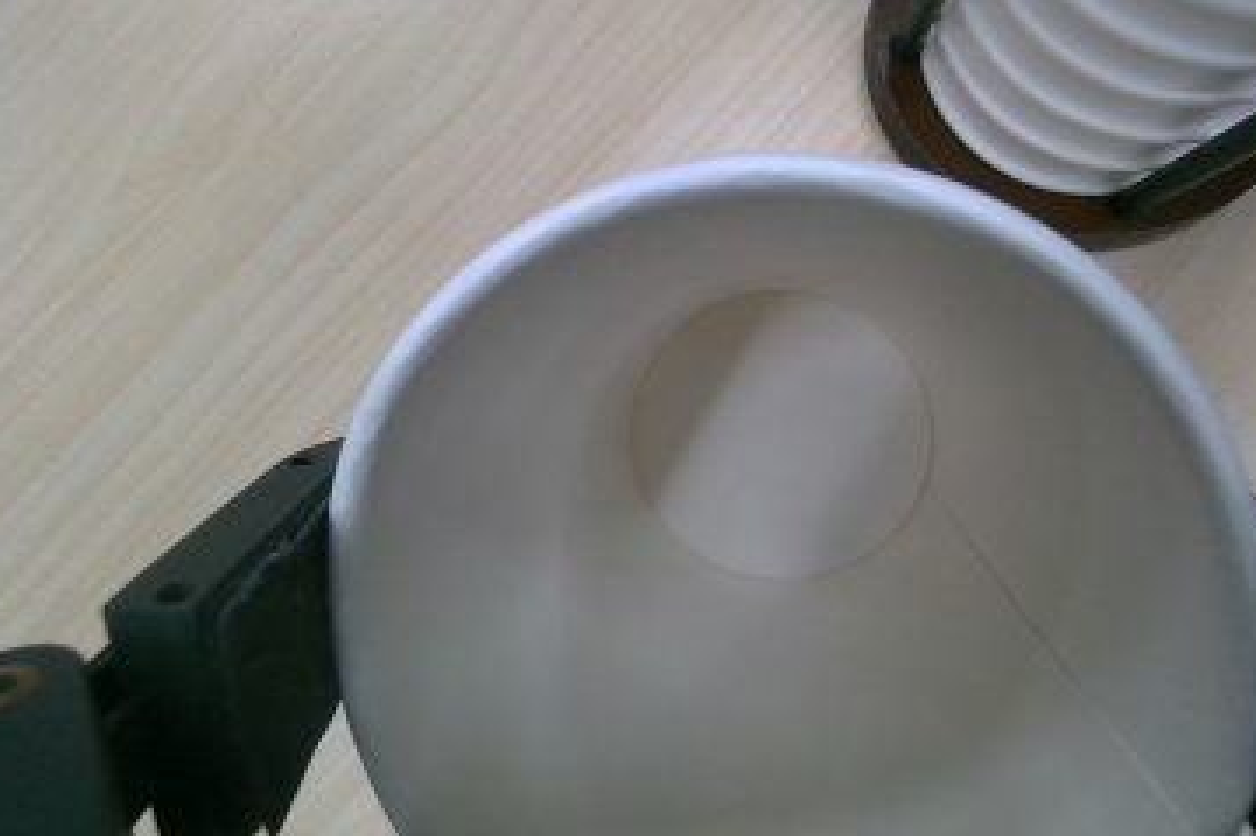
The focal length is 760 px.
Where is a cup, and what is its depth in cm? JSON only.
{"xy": [799, 522], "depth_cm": 14.1}
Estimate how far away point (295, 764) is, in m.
0.069
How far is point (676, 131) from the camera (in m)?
0.199
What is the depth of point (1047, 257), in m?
0.058
